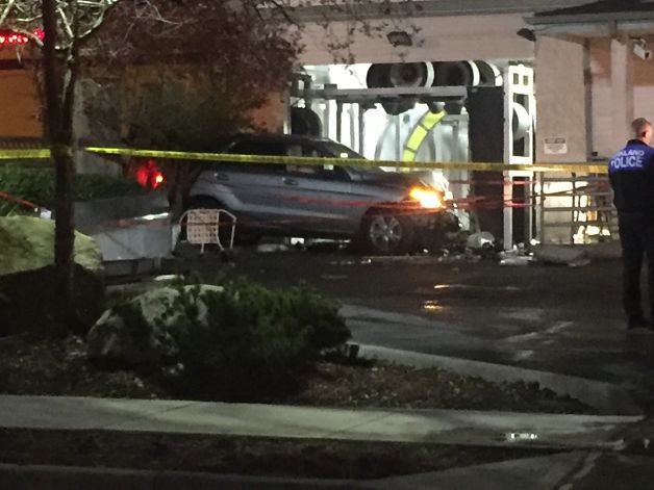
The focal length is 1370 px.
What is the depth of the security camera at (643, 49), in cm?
1966.4
